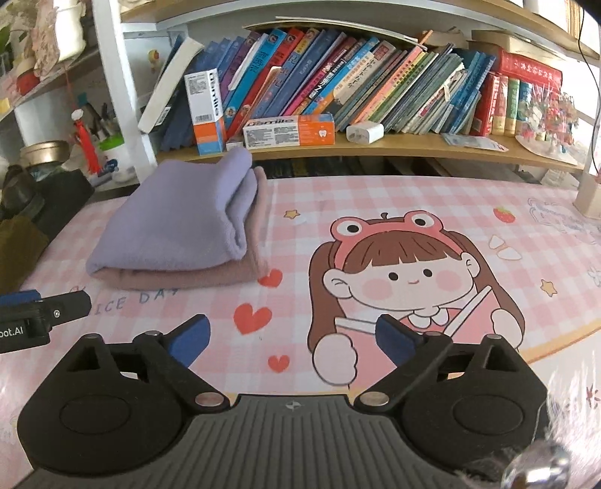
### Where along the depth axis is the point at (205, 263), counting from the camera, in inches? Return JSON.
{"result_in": 9.2}

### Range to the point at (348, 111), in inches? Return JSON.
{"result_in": 17.4}

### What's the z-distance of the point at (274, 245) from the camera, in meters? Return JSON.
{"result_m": 0.307}

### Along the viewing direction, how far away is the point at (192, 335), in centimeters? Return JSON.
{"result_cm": 10.8}

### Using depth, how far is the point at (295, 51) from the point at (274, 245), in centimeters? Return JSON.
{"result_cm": 32.9}

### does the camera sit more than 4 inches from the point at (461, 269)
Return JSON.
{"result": true}

